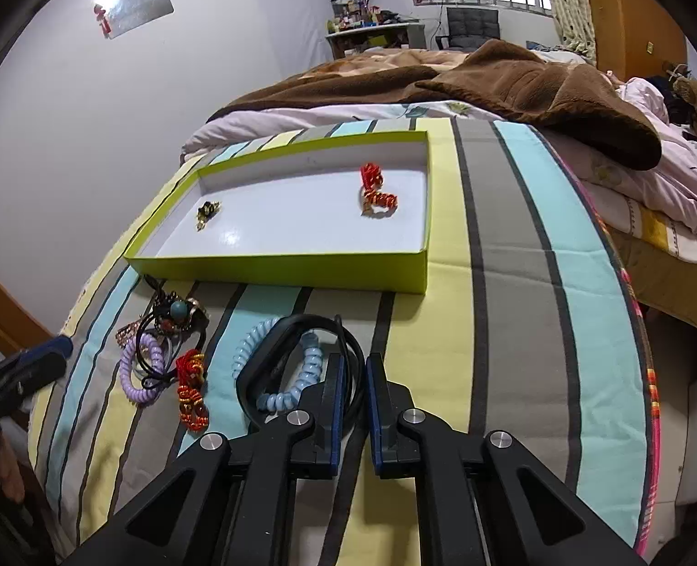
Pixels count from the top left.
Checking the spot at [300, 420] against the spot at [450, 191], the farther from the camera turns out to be the spot at [450, 191].
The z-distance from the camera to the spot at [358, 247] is 186 mm.
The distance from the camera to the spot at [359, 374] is 128 mm.
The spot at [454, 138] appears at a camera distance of 264 mm.
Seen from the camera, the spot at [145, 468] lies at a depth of 113 mm.
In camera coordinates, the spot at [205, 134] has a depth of 627 mm.
